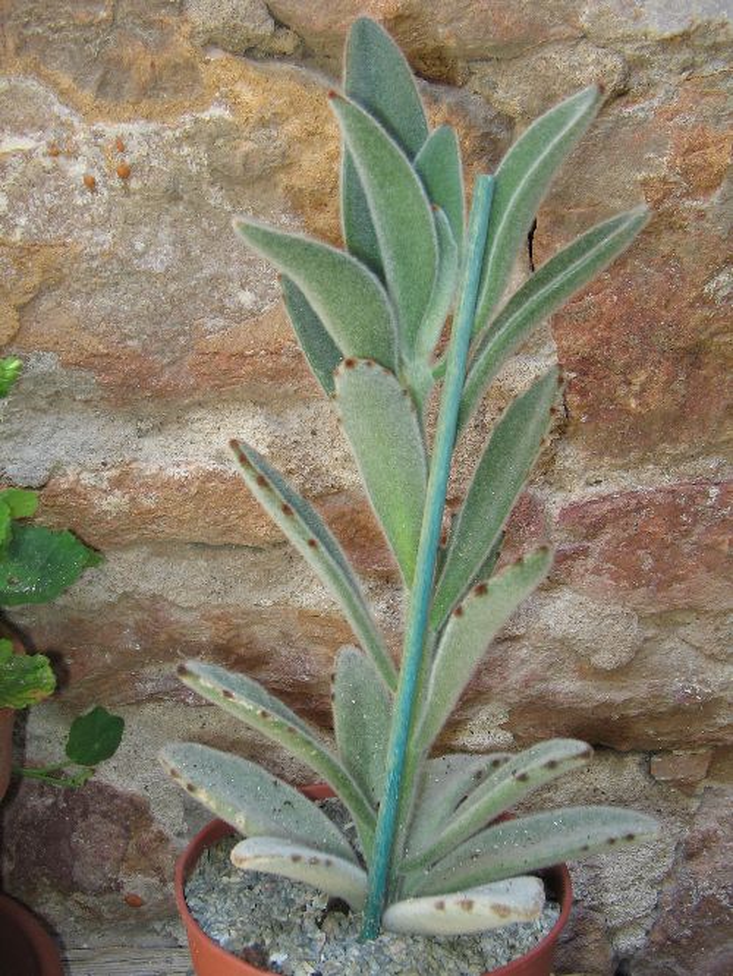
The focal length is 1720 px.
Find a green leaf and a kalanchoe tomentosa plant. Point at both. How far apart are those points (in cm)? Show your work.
Green leaf: at (389, 109), depth ≈ 58.2 cm
Kalanchoe tomentosa plant: at (405, 488), depth ≈ 57.2 cm
Offset in the image plane ≈ 12.8 cm
Depth offset = 58.2 − 57.2 = 1.0 cm
Distance = √(offset in the image plane² + depth offset²) = √(12.8² + 1.0²) = 12.8 cm
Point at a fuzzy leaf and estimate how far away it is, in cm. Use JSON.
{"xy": [493, 493], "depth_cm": 58.3}
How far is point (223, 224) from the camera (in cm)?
66.6
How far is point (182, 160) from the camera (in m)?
0.657
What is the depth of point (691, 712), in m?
0.706
